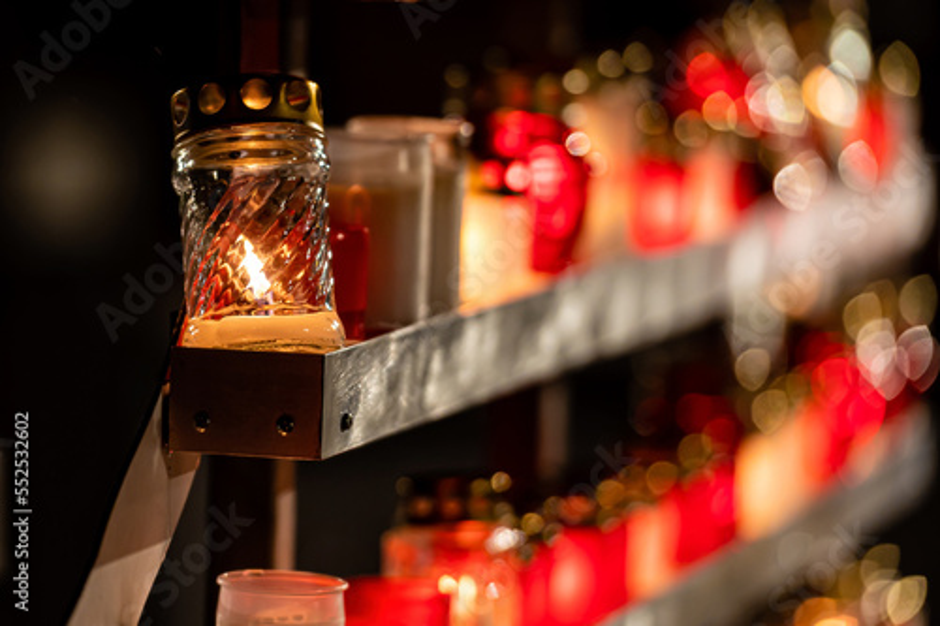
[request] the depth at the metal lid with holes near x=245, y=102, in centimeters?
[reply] 103.9 centimeters
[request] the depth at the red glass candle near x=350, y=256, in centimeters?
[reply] 115.5 centimeters
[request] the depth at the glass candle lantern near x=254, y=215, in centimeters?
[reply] 106.2 centimeters
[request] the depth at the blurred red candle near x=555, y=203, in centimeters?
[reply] 150.1 centimeters
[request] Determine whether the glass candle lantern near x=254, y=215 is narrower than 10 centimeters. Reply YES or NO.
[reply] YES
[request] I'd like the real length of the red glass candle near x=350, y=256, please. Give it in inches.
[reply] 2.9 inches
